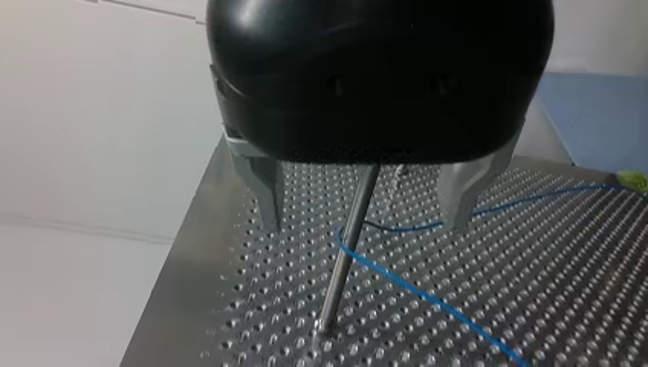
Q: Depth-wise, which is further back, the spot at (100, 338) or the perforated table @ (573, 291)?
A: the spot at (100, 338)
